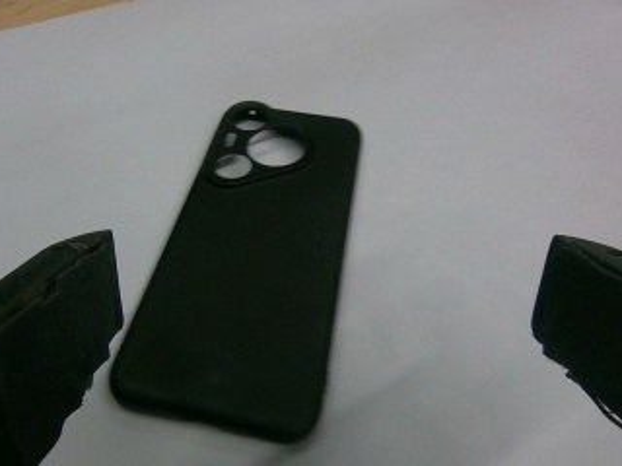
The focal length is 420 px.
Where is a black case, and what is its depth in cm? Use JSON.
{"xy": [251, 263], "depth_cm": 17.6}
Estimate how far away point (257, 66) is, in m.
0.276
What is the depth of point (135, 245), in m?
0.193
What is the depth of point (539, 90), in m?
0.264
